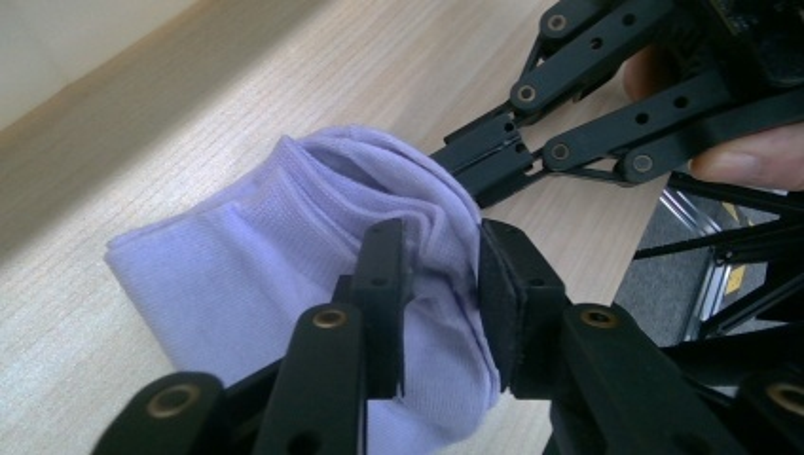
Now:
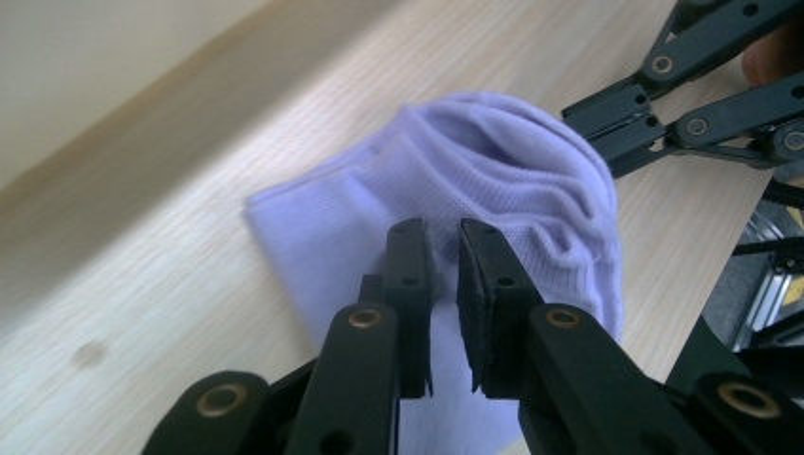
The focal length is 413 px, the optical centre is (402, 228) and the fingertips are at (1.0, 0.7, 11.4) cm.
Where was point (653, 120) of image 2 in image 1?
[521, 147]
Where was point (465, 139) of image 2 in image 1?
[345, 170]
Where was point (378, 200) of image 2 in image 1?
[259, 236]
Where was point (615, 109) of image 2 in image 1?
[487, 137]
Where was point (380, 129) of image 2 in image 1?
[262, 164]
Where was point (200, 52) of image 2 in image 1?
[62, 95]
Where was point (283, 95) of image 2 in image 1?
[159, 135]
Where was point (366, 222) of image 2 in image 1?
[247, 258]
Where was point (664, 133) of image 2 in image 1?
[533, 158]
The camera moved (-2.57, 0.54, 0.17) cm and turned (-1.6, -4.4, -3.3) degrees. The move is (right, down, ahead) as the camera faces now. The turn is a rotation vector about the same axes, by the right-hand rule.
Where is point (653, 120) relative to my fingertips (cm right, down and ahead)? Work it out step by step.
Match in image 1: (521, 147)
Lens distortion: small
With the camera's turn undone = (521, 147) rotated by (1.6, 4.4, 3.3) degrees = (562, 141)
Parallax in x = 562 − 653 = -91 px
Pixels from centre = 562 − 402 = 160 px
Depth = (focal length × move right − pixels from centre × move ahead) / parallax = (413 × (-2.57) − 160 × 0.17) / (-91) = (-1061.41 − 27.2) / (-91) = -1088.61 / (-91) = 12.0 cm
Right of the camera = (x − centre x) × depth / focal length = (653 − 402) × 12.0 / 413 = 7.3 cm
Down from the camera = (y − centre y) × depth / focal length = (120 − 228) × 12.0 / 413 = -3.1 cm
Offset = (right, down, depth) − fingertips = (7.3, -3.1, 12.0) − (1.0, 0.7, 11.4) = (6.3, -3.8, 0.6) cm
Is that point where the fingertips would close? no
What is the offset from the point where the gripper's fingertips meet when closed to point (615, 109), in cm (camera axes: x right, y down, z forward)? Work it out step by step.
Match in image 1: (487, 137)
Lens distortion: small
With the camera's turn undone = (487, 137) rotated by (1.6, 4.4, 3.3) degrees = (527, 129)
Parallax in x = 527 − 615 = -88 px
Pixels from centre = 527 − 402 = 125 px
Depth = (focal length × move right − pixels from centre × move ahead) / parallax = (413 × (-2.57) − 125 × 0.17) / (-88) = (-1061.41 − 21.25) / (-88) = -1082.66 / (-88) = 12.3 cm
Right of the camera = (x − centre x) × depth / focal length = (615 − 402) × 12.3 / 413 = 6.3 cm
Down from the camera = (y − centre y) × depth / focal length = (109 − 228) × 12.3 / 413 = -3.5 cm
Offset = (right, down, depth) − fingertips = (6.3, -3.5, 12.3) − (1.0, 0.7, 11.4) = (5.3, -4.2, 0.9) cm
Is that point where the fingertips would close? no
